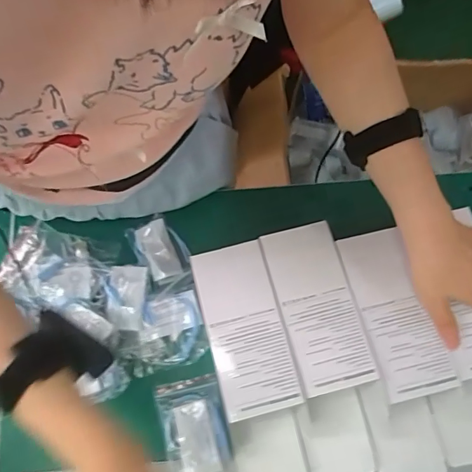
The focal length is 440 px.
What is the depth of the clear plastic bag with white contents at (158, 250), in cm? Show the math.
Opposite edges: (148, 222), (176, 280)
Actual size ≈ 7.4 cm
Apparent size = √((176 − 148)² + (280 − 222)²) = 64 px
Depth = focal length × actual size / apparent size = 440 × 7.4 / 64 = 50.9 cm
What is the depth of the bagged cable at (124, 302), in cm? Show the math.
Opposite edges: (129, 265), (122, 331)
Actual size ≈ 7.3 cm
Apparent size = √((129 − 122)² + (331 − 265)²) = 66 px
Depth = focal length × actual size / apparent size = 440 × 7.3 / 66 = 48.7 cm
